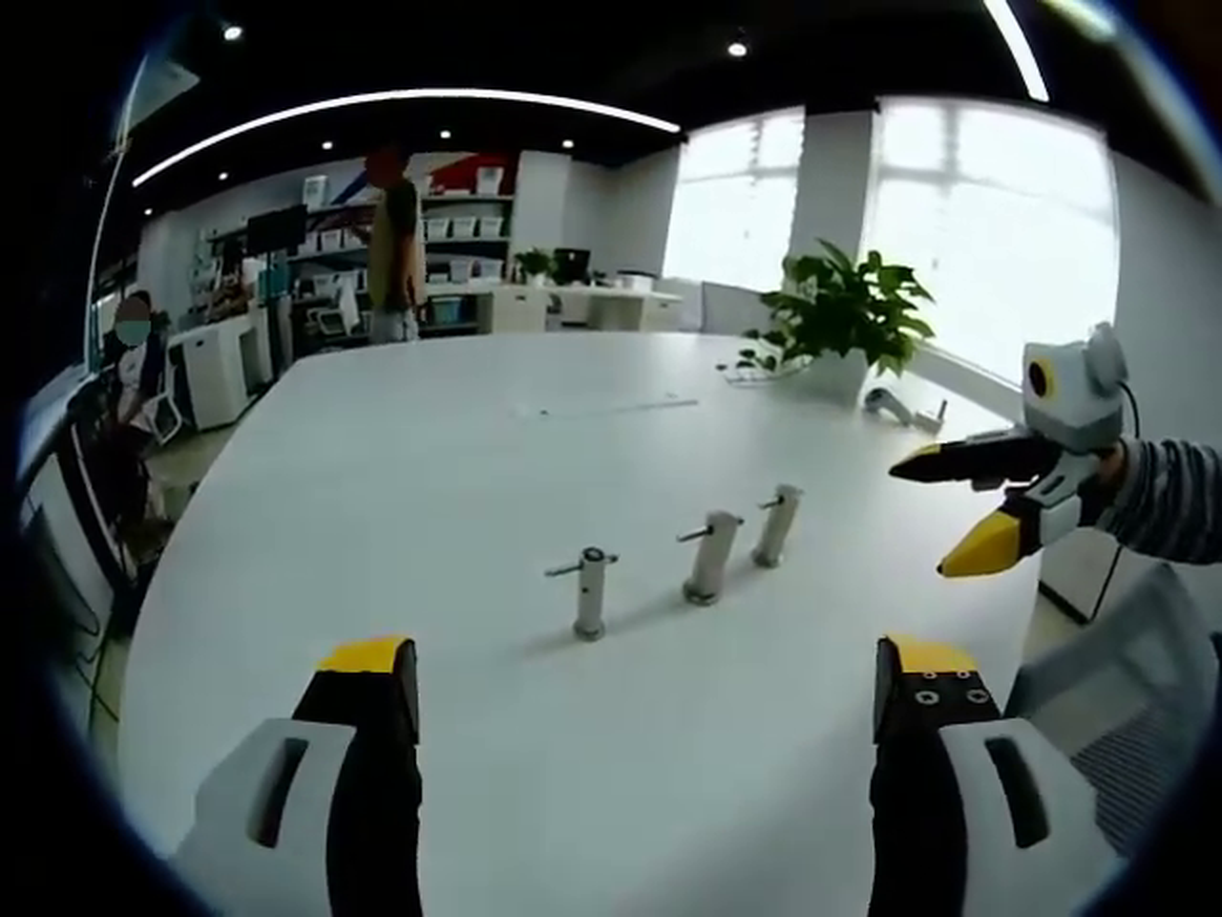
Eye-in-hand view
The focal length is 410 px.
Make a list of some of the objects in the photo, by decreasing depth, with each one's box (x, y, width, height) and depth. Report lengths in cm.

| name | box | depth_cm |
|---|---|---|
| white storage bin | [477, 258, 27, 23] | 431.1 |
| white storage bin | [449, 258, 25, 25] | 412.0 |
| white storage bin | [475, 166, 29, 29] | 385.4 |
| white desk | [426, 281, 256, 51] | 366.3 |
| black monitor | [554, 248, 36, 37] | 342.3 |
| green potted plant | [514, 248, 40, 39] | 298.8 |
| green potted plant | [737, 239, 197, 164] | 74.1 |
| white desk | [118, 334, 919, 583] | 26.5 |

